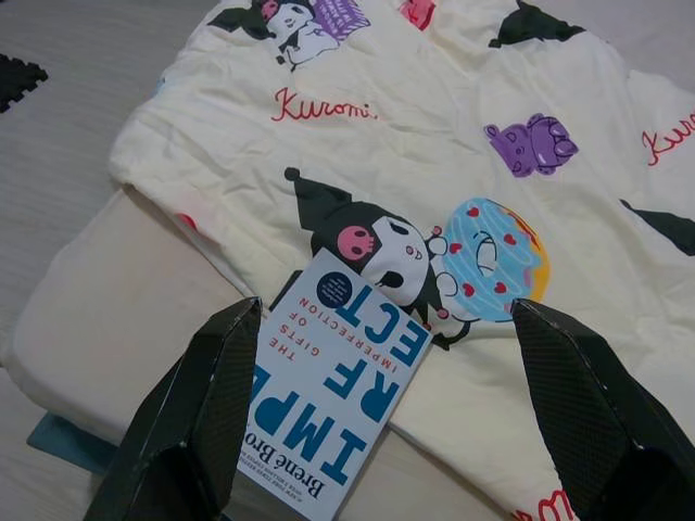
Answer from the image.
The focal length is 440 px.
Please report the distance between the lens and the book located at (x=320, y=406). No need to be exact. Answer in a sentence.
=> Measured from the camera, the book located at (x=320, y=406) is 0.38 m away.
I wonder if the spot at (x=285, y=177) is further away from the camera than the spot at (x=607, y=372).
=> yes
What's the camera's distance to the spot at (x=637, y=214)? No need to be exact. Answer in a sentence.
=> The image puts the spot at (x=637, y=214) at a depth of 0.50 m.
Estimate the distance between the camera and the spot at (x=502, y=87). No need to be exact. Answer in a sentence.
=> The image puts the spot at (x=502, y=87) at a depth of 0.59 m.
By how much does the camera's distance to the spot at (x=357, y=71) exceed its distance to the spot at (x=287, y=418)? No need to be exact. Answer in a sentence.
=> The depth gap between the spot at (x=287, y=418) and the farther spot at (x=357, y=71) is 0.22 m.
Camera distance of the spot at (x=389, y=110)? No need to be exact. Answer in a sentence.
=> The distance from the camera to the spot at (x=389, y=110) is 0.56 m.
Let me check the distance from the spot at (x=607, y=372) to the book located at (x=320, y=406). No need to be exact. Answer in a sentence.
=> The distance of the spot at (x=607, y=372) from the book located at (x=320, y=406) is about 0.32 m.
